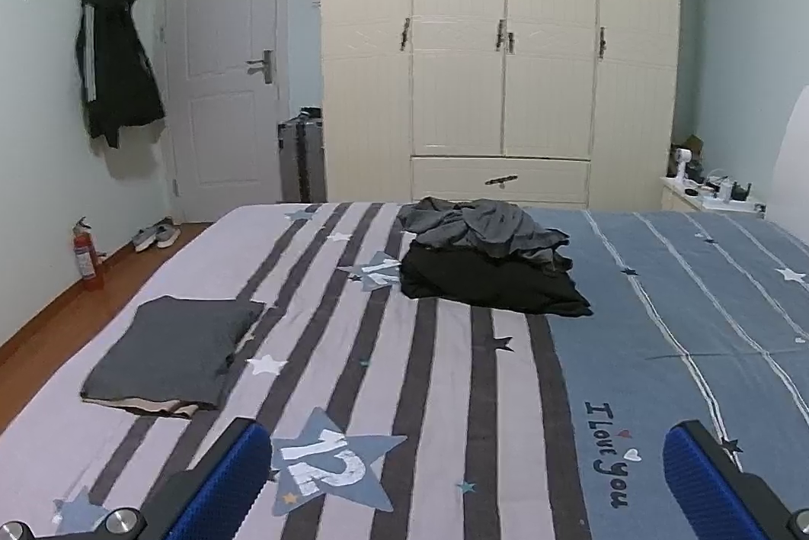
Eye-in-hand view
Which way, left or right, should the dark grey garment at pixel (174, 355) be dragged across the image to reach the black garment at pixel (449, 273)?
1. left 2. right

2

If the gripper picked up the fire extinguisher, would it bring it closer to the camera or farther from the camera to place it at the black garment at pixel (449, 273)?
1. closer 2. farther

1

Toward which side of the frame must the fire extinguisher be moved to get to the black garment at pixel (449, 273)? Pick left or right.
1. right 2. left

1

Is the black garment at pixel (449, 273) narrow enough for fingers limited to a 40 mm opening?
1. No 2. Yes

1

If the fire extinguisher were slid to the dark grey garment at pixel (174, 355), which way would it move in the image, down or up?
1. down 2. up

1

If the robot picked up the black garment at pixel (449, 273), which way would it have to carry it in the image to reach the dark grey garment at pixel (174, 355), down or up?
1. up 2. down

2

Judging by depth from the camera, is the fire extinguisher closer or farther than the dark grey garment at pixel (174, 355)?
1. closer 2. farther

2

